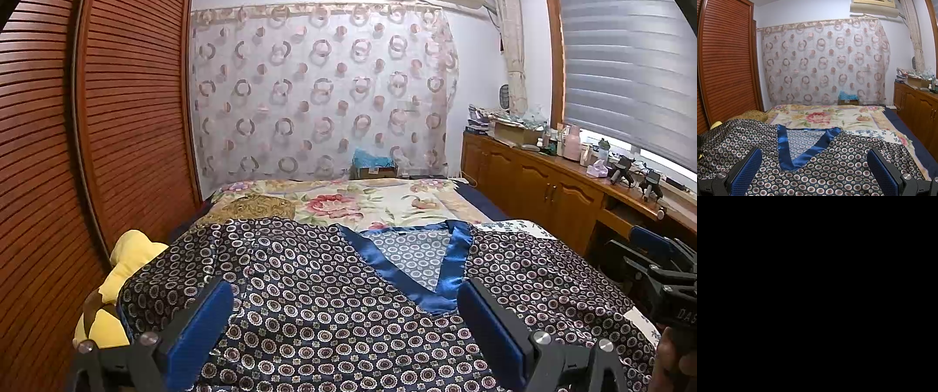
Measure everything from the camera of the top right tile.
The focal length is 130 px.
- sensor-to-cardboard box at (x=848, y=100) distance: 199 centimeters.
- farther from camera (point (x=886, y=120) vs the bed at (x=828, y=117)): The bed at (x=828, y=117).
- measured depth of point (x=799, y=101): 231 centimeters.
- lens-to-point (x=888, y=189) distance: 6 centimeters.
- deeper object, point (x=782, y=94) vs point (x=786, y=136): Point (x=782, y=94).
- 3D distance between point (x=888, y=189) and the cardboard box at (x=848, y=100): 198 centimeters.
- lens-to-point (x=837, y=125) distance: 109 centimeters.
